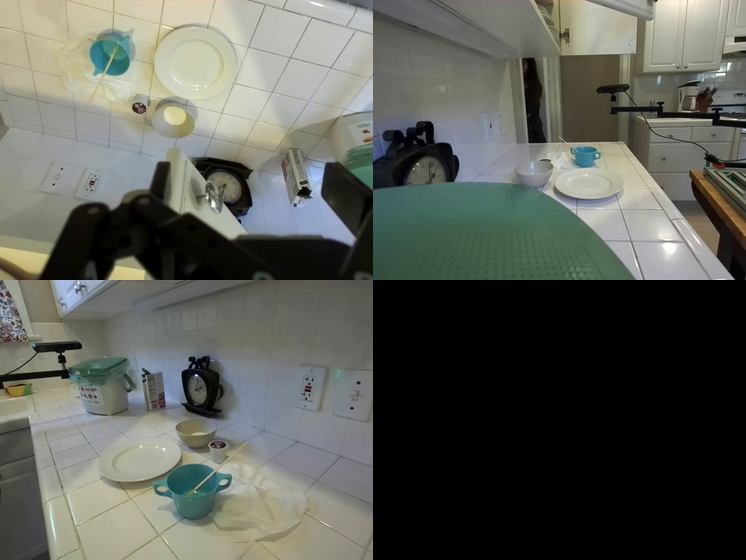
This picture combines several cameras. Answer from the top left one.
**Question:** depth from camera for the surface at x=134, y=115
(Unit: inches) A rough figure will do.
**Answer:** 35in

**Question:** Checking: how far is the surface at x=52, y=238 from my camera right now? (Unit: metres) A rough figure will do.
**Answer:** 0.76m

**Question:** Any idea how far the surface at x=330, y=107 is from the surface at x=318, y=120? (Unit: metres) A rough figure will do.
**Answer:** 0.05m

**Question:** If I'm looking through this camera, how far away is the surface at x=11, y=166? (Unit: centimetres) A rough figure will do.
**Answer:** 88cm

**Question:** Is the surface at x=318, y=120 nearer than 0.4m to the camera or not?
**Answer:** No

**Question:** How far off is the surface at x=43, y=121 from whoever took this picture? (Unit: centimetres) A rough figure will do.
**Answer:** 95cm

